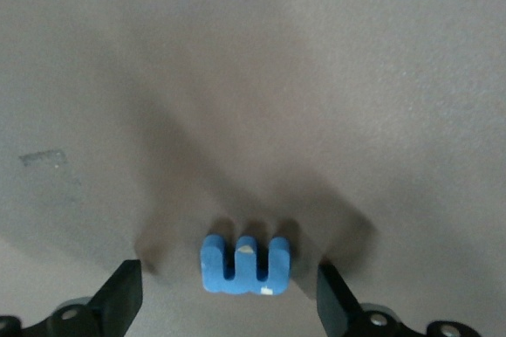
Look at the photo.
range to the blue three-pronged letter at [246, 264] from gripper tips	0.038 meters.
